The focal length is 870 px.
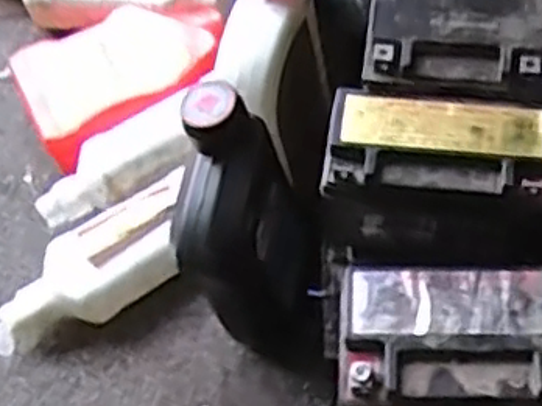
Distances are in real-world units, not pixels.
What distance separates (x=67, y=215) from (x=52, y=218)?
1.4 centimetres

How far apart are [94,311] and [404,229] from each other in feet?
1.000

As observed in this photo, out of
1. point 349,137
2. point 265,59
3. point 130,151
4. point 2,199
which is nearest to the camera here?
point 349,137

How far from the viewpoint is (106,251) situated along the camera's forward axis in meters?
0.728

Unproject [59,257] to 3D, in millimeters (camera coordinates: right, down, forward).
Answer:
(-176, 45, 753)

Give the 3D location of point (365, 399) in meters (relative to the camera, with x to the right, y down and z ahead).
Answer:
(0.055, 0.114, 0.507)

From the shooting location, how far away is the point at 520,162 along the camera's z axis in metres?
0.503

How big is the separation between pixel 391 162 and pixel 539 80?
0.102m

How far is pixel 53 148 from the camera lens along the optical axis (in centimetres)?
81.2

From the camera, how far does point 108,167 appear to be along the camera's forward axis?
761 millimetres

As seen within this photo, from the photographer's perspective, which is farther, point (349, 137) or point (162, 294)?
point (162, 294)

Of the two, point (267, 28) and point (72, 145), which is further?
point (72, 145)

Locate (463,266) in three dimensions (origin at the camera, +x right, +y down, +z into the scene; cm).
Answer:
(11.7, 3.9, 52.7)

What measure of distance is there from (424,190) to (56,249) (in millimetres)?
364

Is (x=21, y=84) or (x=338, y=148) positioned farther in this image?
(x=21, y=84)

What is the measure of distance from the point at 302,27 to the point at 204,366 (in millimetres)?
292

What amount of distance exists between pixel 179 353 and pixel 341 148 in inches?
11.91

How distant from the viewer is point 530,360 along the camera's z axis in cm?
50.3

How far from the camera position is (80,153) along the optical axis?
0.781 metres

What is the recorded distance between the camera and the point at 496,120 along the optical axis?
525mm

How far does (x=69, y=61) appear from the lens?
2.709 ft

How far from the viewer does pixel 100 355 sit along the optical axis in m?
0.763

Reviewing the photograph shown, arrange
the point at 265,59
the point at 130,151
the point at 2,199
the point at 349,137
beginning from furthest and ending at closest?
the point at 2,199, the point at 130,151, the point at 265,59, the point at 349,137
